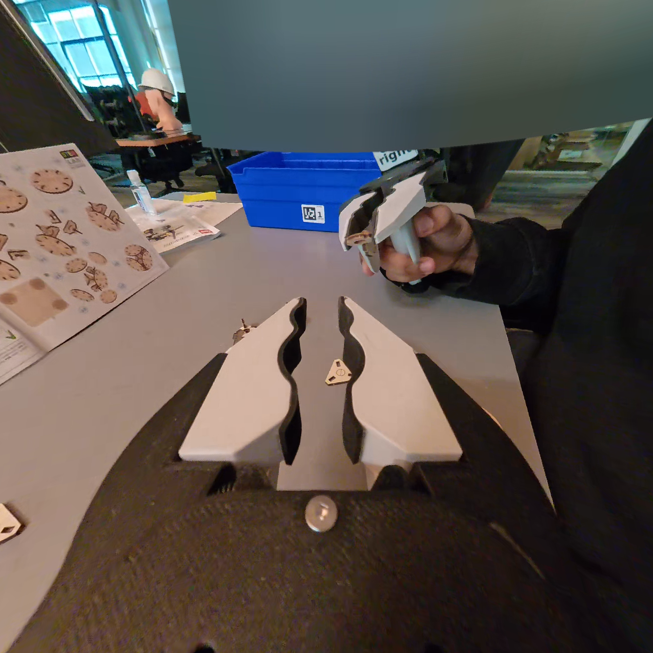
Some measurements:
Question: What depth would a depth sensor at the camera report for the spot at pixel <422, 407> in cm? Format: JSON
Answer: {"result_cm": 7.5}

Question: Check whether the distance from the camera to the spot at pixel <482, 451> exceeds 2.6 centimeters. Format: JSON
Answer: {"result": true}

Question: Could you estimate how far the spot at pixel <299, 178> is from the camera in cm? Format: JSON
Answer: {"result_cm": 43.1}

